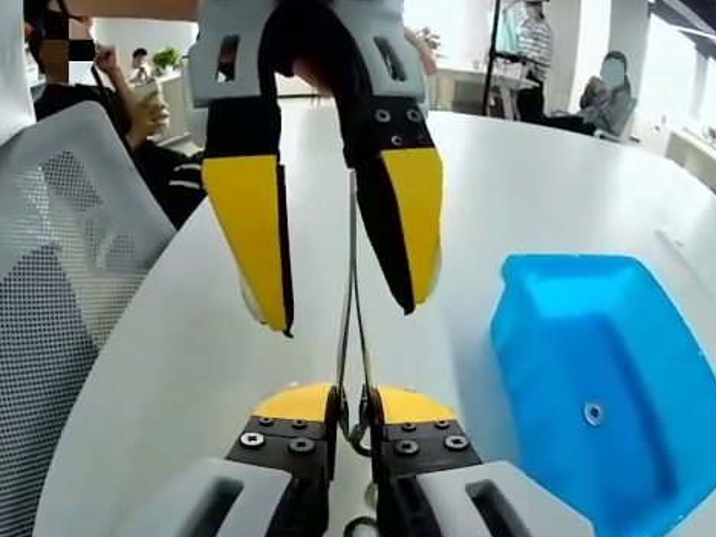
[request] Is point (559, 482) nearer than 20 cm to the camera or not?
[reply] Yes.
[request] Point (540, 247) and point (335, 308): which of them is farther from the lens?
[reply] point (540, 247)
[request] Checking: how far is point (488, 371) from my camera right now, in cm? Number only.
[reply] 17.0
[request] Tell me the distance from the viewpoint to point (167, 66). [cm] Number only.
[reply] 252.7
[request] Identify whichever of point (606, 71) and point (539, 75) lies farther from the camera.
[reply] point (539, 75)
